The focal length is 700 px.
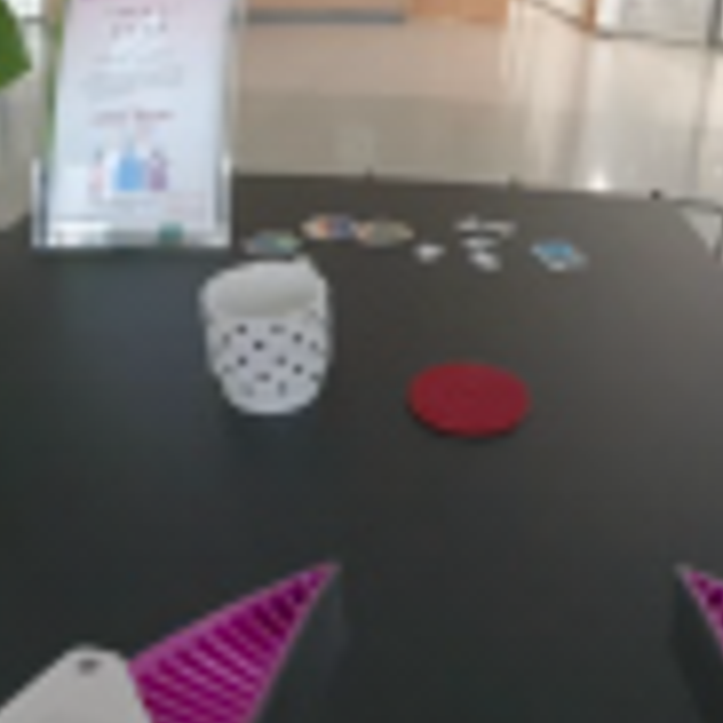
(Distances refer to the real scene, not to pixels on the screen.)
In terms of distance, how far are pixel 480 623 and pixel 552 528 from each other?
88mm

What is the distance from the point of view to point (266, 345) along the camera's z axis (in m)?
0.459

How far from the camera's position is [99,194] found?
0.735 meters

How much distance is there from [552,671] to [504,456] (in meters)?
0.173

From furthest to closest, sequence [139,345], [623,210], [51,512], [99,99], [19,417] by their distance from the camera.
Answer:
[623,210]
[99,99]
[139,345]
[19,417]
[51,512]

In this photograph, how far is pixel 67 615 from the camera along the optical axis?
339 mm

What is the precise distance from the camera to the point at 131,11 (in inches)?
27.03

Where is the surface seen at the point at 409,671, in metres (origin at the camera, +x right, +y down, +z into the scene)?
(0.017, 0.152, 0.319)

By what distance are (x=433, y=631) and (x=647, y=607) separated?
119mm

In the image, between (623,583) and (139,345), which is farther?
(139,345)

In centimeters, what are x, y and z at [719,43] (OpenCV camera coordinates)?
(402.7, -372.9, 670.8)

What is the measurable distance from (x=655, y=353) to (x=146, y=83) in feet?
1.970

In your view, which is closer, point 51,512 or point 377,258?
point 51,512

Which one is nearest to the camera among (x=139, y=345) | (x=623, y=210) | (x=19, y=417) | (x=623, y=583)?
(x=623, y=583)

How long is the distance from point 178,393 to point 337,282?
224 mm

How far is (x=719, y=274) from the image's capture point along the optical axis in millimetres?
718

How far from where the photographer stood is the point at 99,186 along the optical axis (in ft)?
2.406

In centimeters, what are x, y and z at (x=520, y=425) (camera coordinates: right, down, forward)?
(11.2, 4.6, 48.9)

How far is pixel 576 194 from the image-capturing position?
0.921m

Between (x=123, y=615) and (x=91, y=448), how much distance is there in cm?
15.1

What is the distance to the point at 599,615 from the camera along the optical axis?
1.121 ft

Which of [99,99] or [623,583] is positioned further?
[99,99]

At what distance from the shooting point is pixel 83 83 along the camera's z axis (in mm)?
708
